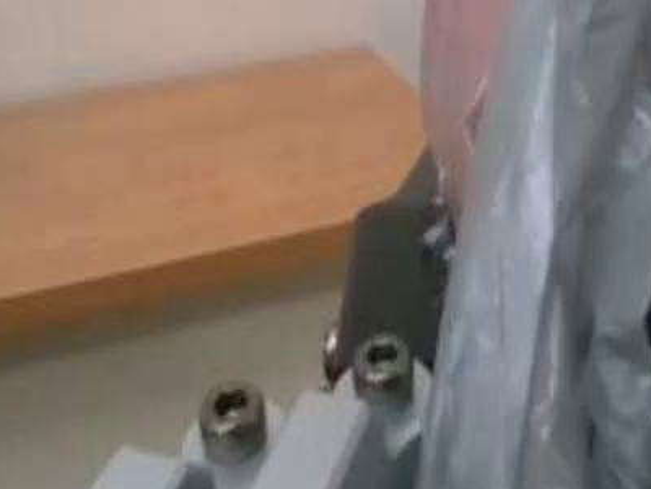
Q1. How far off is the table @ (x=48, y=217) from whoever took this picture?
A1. 42.9 cm

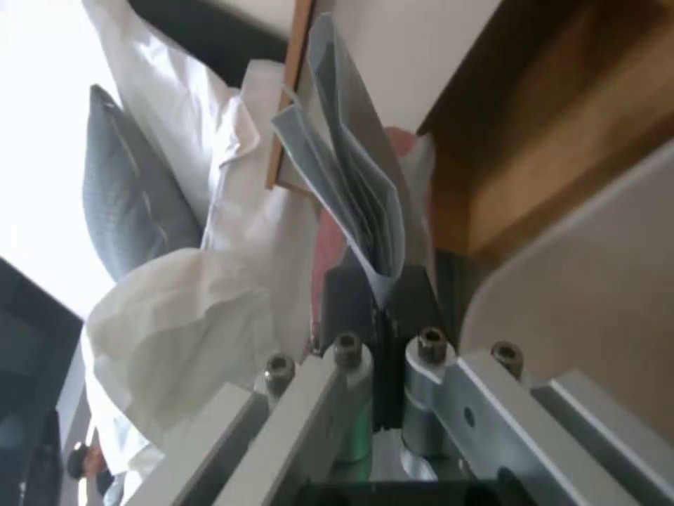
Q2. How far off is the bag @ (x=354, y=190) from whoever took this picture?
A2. 13.1 cm

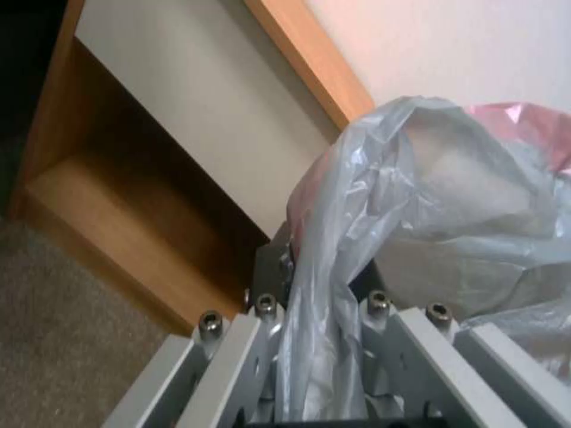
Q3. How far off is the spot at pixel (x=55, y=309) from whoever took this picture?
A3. 41.9 cm

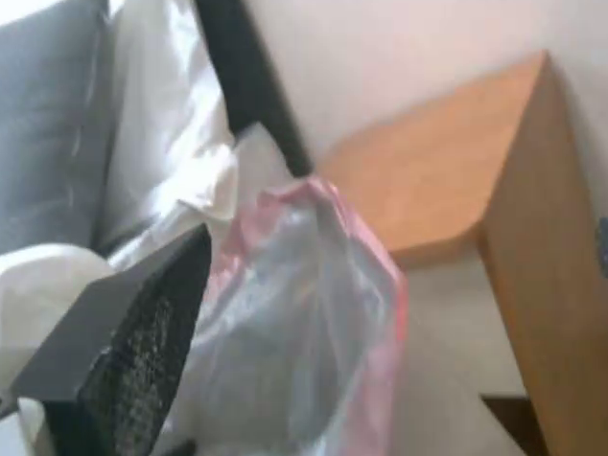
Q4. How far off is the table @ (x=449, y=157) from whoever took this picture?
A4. 52.2 cm

